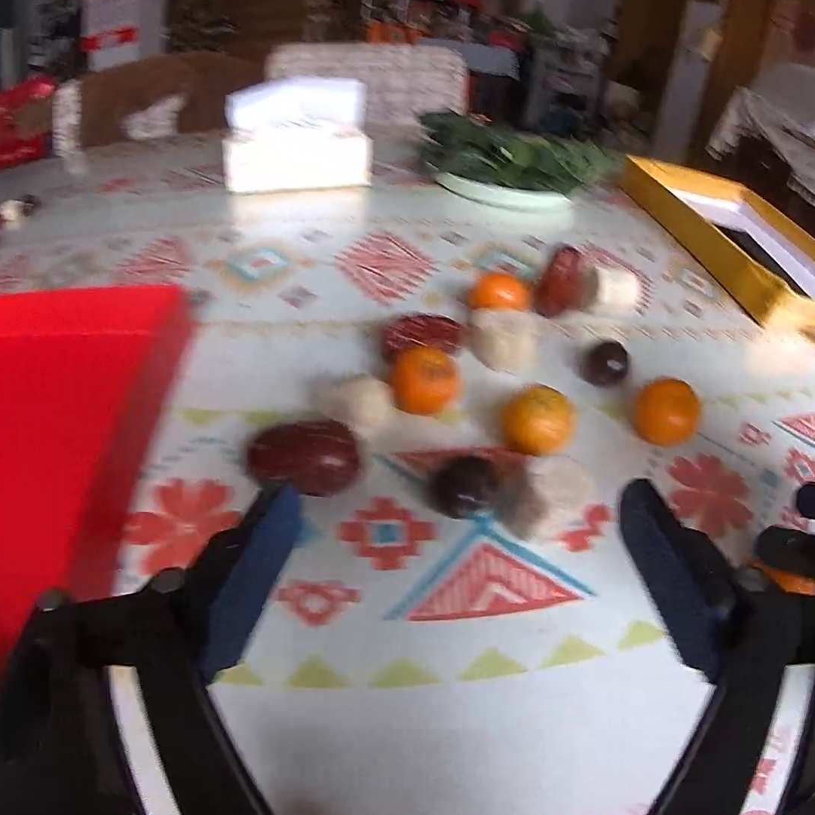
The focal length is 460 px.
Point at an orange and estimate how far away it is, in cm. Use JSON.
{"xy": [539, 418], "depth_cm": 19.8}
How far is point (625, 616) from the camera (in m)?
0.157
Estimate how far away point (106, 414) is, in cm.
18.8
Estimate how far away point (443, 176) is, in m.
0.442
